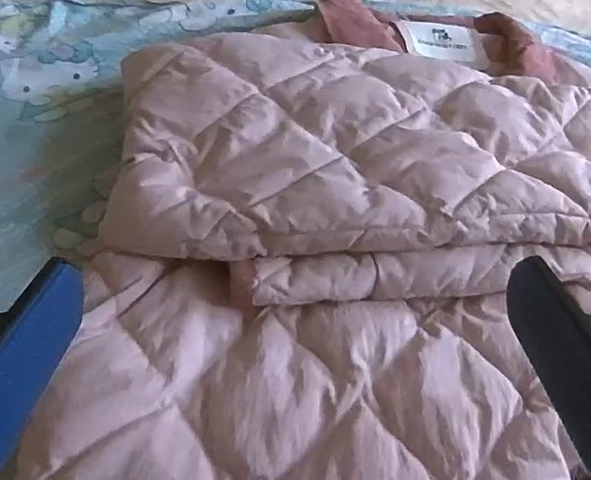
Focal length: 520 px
What depth does the camera see the point at 179,224 at? Use inches. A rough figure will do.
About 11 in.
Find the distance between the point at 378,425 and the camera. Use inches. A rough figure will do.
Roughly 10 in.
How far is the point at 397,444 from where the picture was taken? Use inches. A rough figure will do.
About 9 in from the camera.
